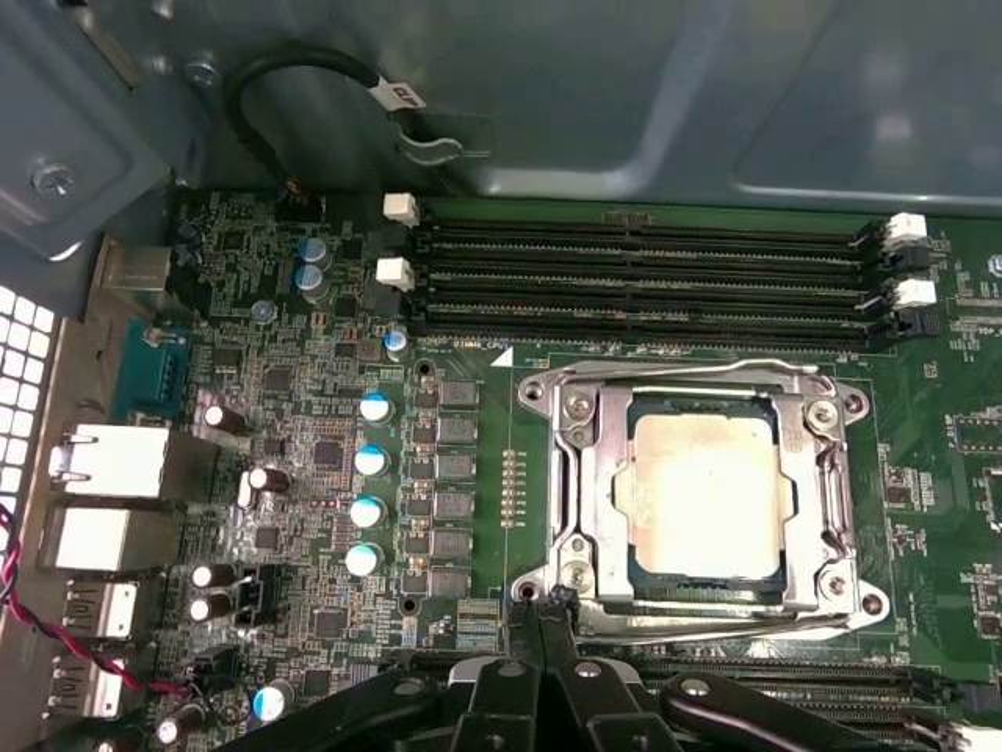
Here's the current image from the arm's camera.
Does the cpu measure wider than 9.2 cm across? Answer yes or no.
No.
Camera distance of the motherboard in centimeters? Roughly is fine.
About 18 cm.
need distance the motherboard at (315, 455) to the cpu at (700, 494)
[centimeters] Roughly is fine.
About 11 cm.
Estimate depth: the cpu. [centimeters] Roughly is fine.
About 17 cm.
